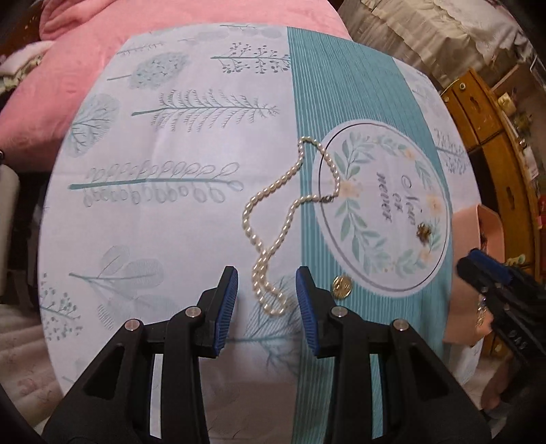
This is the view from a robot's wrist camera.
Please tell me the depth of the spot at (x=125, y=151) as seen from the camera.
167 millimetres
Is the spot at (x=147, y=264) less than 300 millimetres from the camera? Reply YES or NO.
YES
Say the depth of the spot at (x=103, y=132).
169 millimetres
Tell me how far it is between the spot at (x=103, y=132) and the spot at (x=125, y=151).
54 millimetres
